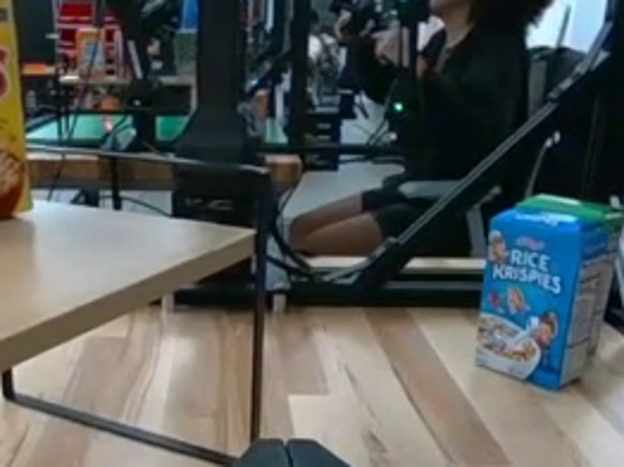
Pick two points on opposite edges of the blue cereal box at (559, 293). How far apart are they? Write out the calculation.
Real span ≈ 8.9 cm
Edges: (484, 278), (603, 302)
Span in pixels = sqrt((603 - 484)^2 + (302 - 278)^2) = 121 px
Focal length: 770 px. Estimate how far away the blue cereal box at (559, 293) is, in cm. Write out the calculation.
Distance from the camera = focal length * real span / span in pixels = 770 * 8.9 / 121 = 56.6 cm
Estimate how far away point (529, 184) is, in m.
0.75
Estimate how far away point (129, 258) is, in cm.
35.8
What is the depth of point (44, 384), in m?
0.58
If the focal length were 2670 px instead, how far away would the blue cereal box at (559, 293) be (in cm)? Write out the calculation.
Distance from the camera = focal length * real span / span in pixels = 2670 * 8.9 / 121 = 196.4 cm
